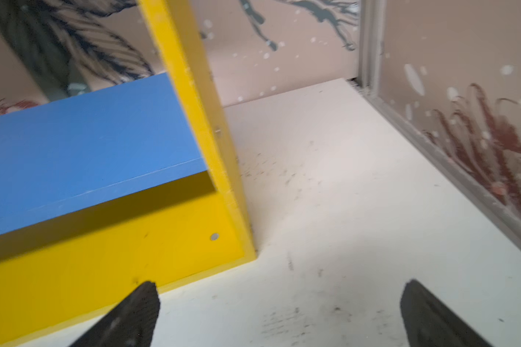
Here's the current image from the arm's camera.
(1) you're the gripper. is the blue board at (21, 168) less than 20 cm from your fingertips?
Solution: No
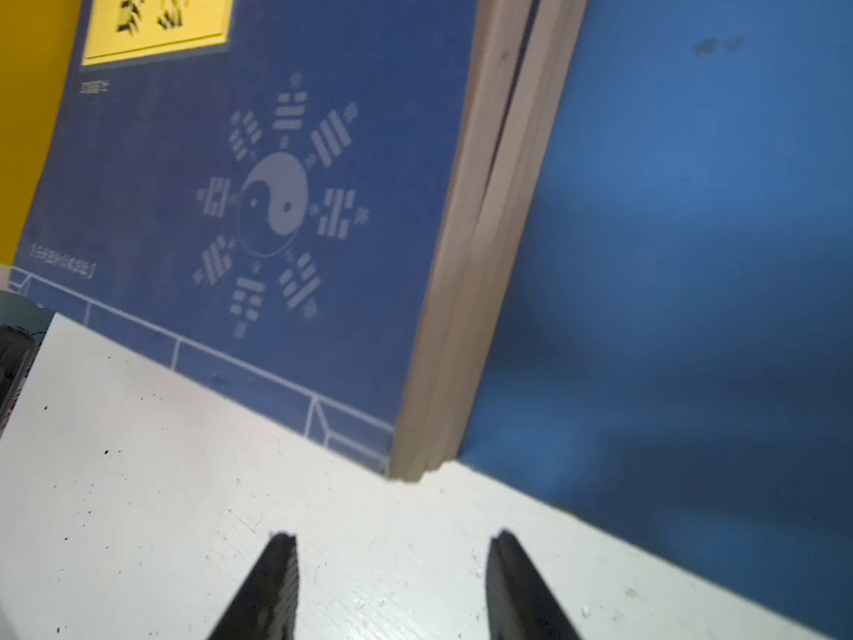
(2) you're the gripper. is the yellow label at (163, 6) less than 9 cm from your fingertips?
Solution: No
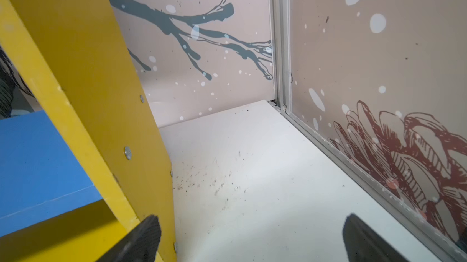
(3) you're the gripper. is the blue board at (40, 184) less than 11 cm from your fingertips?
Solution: No
